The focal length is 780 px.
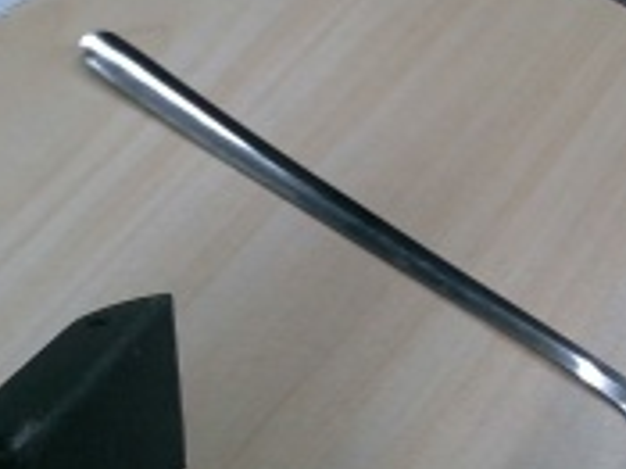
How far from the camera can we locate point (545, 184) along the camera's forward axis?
0.547 feet

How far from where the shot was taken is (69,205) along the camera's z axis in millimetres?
156

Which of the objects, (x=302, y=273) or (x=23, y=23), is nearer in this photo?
(x=302, y=273)

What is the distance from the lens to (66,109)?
168 millimetres

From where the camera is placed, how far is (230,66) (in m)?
0.177

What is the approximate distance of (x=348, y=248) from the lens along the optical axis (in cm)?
15.5

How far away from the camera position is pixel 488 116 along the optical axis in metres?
0.175

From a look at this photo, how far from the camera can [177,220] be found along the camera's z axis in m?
0.156

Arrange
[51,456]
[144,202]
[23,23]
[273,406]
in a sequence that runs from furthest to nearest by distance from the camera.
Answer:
[23,23] > [144,202] > [273,406] > [51,456]

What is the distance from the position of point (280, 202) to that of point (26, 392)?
0.296 feet

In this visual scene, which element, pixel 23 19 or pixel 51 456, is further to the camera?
pixel 23 19

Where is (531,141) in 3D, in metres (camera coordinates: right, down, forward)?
(0.050, -0.021, 0.173)

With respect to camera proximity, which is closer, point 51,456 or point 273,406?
point 51,456

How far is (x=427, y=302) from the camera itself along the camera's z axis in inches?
5.91

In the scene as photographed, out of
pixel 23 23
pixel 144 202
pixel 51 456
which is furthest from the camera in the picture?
pixel 23 23

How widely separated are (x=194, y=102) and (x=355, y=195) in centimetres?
4.0

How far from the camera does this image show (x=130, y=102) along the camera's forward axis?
0.170m

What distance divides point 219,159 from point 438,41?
2.43 inches

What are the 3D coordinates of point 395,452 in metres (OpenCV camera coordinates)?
(0.015, 0.039, 0.135)

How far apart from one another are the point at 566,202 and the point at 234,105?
75mm

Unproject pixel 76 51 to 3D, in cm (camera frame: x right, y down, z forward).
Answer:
(-5.0, -3.9, 17.6)

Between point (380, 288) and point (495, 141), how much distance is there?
0.153 feet

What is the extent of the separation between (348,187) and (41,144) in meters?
0.062
